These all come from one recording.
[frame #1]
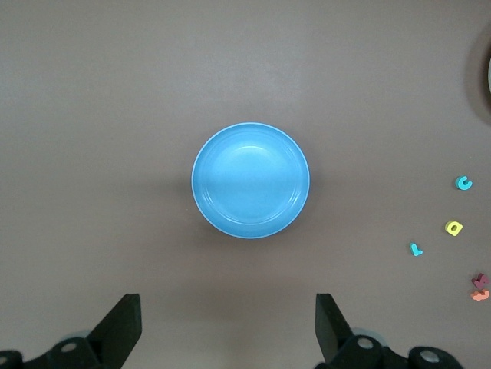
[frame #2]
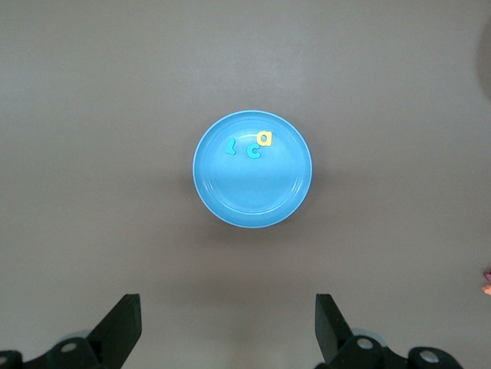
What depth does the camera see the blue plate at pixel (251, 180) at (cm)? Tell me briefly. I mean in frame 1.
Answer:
Estimated at 51.7 centimeters.
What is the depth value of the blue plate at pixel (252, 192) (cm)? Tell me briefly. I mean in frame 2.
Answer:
Its depth is about 52.1 centimeters.
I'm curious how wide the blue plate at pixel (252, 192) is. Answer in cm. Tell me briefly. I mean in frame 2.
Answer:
I'd put it at 19.8 centimeters.
